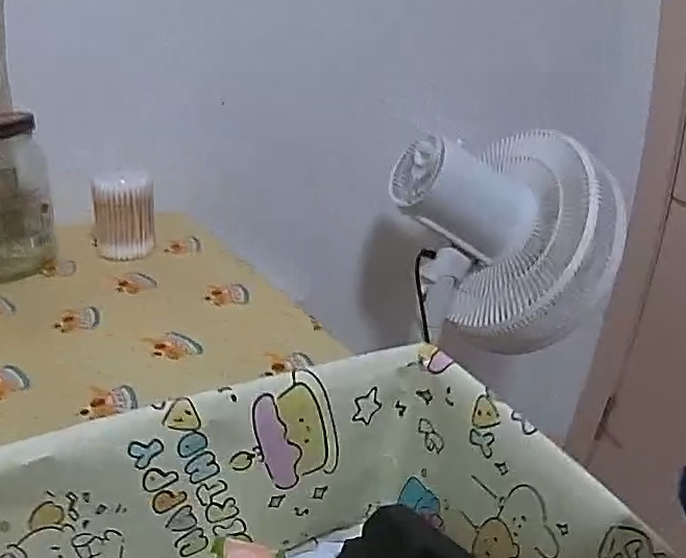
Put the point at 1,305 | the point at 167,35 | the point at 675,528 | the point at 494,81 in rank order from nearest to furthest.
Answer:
the point at 1,305, the point at 167,35, the point at 494,81, the point at 675,528

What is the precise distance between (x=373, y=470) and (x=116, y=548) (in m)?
0.107

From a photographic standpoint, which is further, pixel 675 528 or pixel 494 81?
pixel 675 528

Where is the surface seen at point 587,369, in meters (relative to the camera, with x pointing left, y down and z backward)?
(-0.528, 0.167, -1.302)

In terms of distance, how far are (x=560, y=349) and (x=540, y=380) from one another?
0.073 m

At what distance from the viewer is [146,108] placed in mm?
641

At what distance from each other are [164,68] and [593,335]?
3.261ft

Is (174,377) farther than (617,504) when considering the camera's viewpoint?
Yes

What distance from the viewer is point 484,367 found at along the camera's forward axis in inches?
44.95

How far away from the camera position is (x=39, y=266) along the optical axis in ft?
1.703

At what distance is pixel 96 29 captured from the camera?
0.580 meters

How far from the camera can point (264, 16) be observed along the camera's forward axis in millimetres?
677

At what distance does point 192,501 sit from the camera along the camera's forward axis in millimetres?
202

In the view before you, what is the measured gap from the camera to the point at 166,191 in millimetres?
688

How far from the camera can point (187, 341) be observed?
426 mm

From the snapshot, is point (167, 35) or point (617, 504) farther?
point (167, 35)

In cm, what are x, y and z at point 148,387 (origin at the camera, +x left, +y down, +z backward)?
(11.7, 6.4, -37.0)

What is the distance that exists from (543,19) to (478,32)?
14.3 cm

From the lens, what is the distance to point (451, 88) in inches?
33.76

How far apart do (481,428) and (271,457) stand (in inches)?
2.94

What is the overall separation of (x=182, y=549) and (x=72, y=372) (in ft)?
0.695

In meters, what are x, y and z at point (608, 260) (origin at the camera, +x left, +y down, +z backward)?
(-0.295, -0.034, -0.676)

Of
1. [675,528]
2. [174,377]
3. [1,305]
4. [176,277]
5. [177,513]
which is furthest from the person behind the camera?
[675,528]
